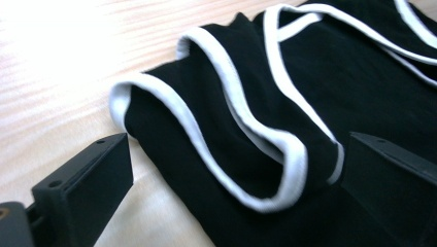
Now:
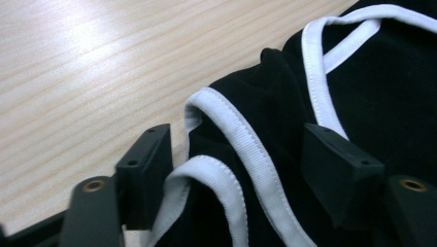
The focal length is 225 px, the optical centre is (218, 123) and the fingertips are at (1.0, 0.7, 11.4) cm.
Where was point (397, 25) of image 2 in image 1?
[330, 18]
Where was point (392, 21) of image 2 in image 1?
[327, 16]
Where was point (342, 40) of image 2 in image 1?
[292, 21]
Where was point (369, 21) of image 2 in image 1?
[312, 13]
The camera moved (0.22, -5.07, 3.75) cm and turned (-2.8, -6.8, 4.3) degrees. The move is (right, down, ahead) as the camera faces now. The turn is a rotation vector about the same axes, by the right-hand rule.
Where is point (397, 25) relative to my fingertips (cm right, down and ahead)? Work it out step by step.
Match in image 1: (330, 18)
Lens distortion: small
Without the rotation = (330, 18) rotated by (2.8, 6.8, -4.3) degrees = (359, -14)
Shift in y = -14 − 25 = -39 px
Pixels from centre = -14 − 123 = -137 px
Depth = (focal length × move down − pixels from centre × move ahead) ÷ shift = (225 × (-5.07) − (-137) × 3.75) ÷ (-39) = (-1140.75 − (-513.75)) ÷ (-39) = -627 ÷ (-39) = 16.1 cm
Right of the camera ≈ 13.0 cm
Down from the camera ≈ -7.2 cm
From the fingertips = (right, down, depth) − fingertips = (13.0, -7.2, 16.1) − (1.0, 0.7, 11.4) = (12.0, -7.9, 4.7) cm
Between the fingers? no
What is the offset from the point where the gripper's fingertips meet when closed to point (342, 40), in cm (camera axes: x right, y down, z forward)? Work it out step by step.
Match in image 1: (292, 21)
Lens distortion: small
Without the rotation = (292, 21) rotated by (2.8, 6.8, -4.3) degrees = (316, -5)
Shift in y = -5 − 40 = -45 px
Pixels from centre = -5 − 123 = -128 px
Depth = (focal length × move down − pixels from centre × move ahead) ÷ shift = (225 × (-5.07) − (-128) × 3.75) ÷ (-45) = (-1140.75 − (-480)) ÷ (-45) = -660.75 ÷ (-45) = 14.7 cm
Right of the camera = (x − centre x) × depth ÷ focal length = (342 − 218) × 14.7 ÷ 225 = 8.1 cm
Down from the camera = (y − centre y) × depth ÷ focal length = (40 − 123) × 14.7 ÷ 225 = -5.4 cm
From the fingertips = (right, down, depth) − fingertips = (8.1, -5.4, 14.7) − (1.0, 0.7, 11.4) = (7.1, -6.1, 3.3) cm
Between the fingers? no
